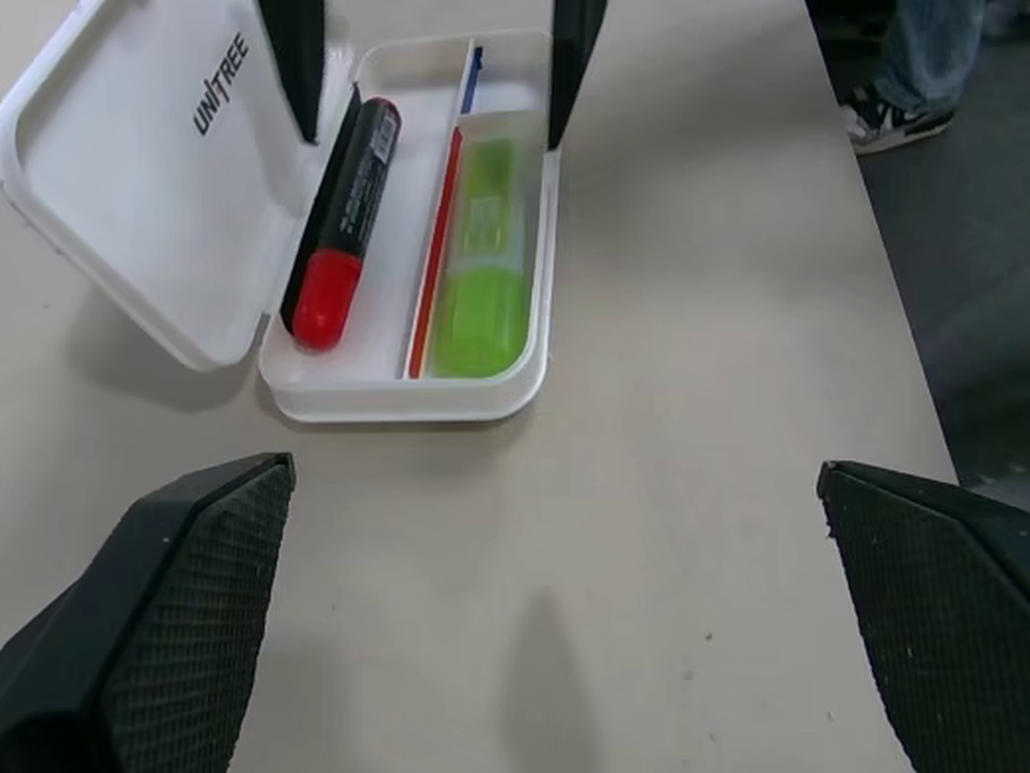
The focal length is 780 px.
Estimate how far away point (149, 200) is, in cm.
19.2
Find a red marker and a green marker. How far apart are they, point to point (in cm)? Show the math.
Red marker: at (335, 269), depth: about 23.0 cm
Green marker: at (483, 307), depth: about 21.9 cm
Difference across the image: about 4.6 cm
Depth difference = 23.0 - 21.9 = 1.1 cm
Distance = sqrt(difference across the image^2 + depth difference^2) = sqrt(4.6^2 + 1.1^2) = 4.7 cm
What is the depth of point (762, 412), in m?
0.207
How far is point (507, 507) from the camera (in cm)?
20.1
